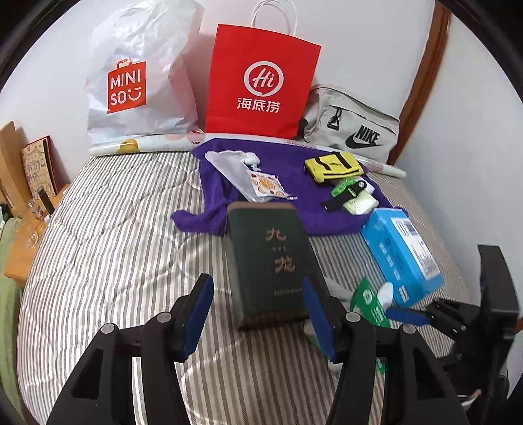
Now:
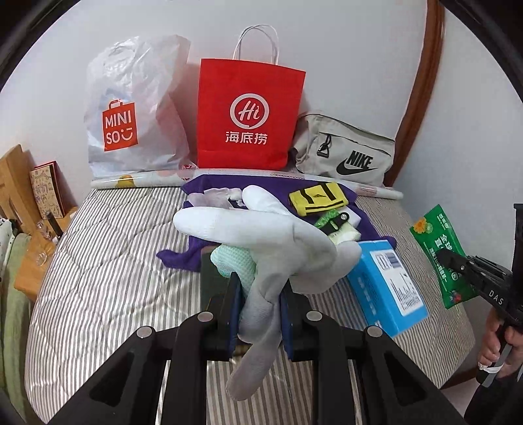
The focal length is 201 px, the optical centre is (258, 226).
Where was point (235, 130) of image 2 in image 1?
[248, 97]
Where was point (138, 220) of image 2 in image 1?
[144, 185]
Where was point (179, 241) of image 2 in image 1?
[193, 204]
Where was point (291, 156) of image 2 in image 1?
[300, 127]
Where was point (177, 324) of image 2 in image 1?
hidden
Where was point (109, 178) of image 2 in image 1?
[110, 144]
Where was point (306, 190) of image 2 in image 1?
[321, 158]
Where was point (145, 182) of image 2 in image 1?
[151, 147]
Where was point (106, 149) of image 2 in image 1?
[110, 111]
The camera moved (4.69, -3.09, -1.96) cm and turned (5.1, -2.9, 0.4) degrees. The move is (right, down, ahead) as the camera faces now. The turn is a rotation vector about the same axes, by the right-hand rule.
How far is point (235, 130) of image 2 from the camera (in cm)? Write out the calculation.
Same point in image 1: (248, 97)
Lens distortion: too large to triangulate
Estimated depth ~ 41.6 cm
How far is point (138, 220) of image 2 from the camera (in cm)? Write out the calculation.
Same point in image 1: (144, 185)
Lens distortion: too large to triangulate
Estimated depth ~ 32.2 cm
